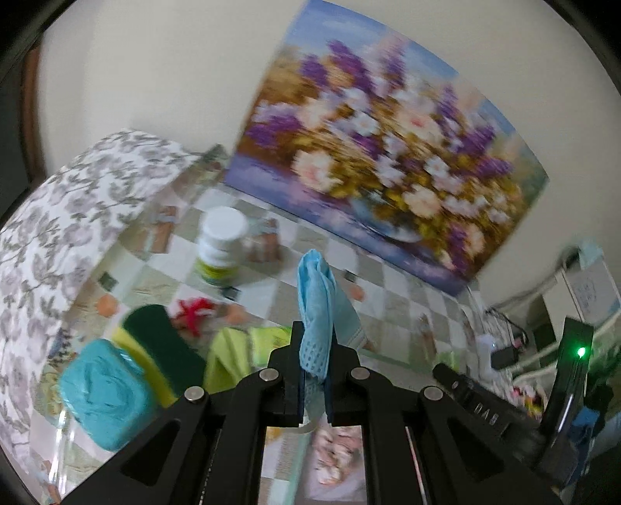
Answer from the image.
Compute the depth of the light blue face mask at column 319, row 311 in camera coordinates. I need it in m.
0.090 m

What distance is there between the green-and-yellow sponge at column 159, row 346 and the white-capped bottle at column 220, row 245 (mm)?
118 mm

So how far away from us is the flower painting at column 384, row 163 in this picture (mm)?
360 mm

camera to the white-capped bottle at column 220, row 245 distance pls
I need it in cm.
23.1 cm

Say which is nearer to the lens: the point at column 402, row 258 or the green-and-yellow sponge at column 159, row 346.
The green-and-yellow sponge at column 159, row 346

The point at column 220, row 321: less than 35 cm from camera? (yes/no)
Yes

